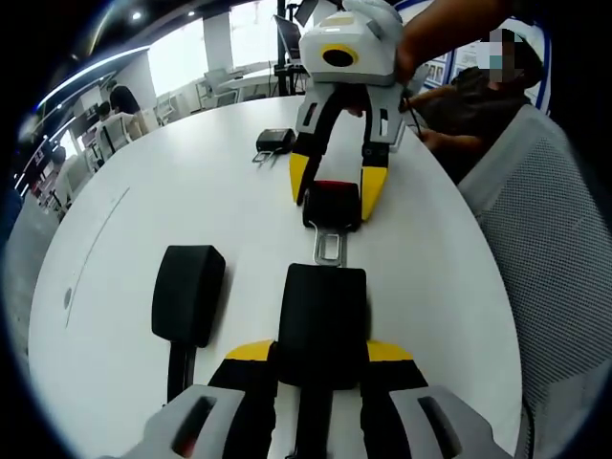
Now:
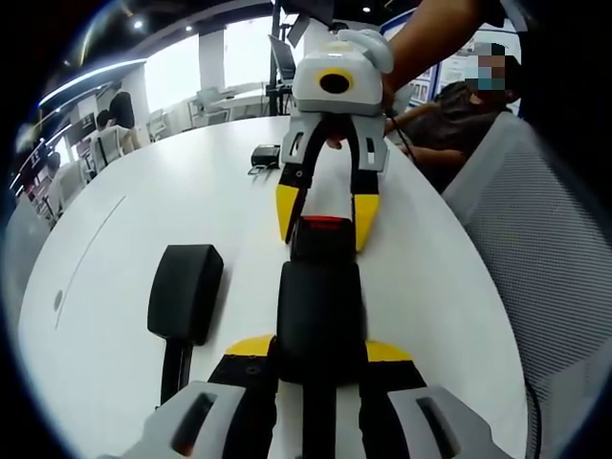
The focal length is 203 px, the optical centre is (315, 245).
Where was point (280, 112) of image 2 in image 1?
[290, 91]
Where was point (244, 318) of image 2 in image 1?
[246, 321]
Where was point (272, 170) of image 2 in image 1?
[278, 156]
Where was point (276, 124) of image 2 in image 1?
[286, 104]
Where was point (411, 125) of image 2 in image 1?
[426, 107]
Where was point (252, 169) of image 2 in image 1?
[258, 156]
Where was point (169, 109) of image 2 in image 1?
[177, 92]
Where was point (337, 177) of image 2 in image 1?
[347, 164]
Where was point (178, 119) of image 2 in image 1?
[186, 101]
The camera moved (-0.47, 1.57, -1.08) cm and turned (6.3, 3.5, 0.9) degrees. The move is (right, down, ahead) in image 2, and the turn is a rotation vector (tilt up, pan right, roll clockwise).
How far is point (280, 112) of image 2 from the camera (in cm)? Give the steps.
In image 1: (290, 91)
Lens distortion: too large to triangulate
Depth ≈ 81.6 cm
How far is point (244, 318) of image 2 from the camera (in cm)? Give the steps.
In image 1: (246, 321)
Lens distortion: too large to triangulate
Depth ≈ 13.0 cm
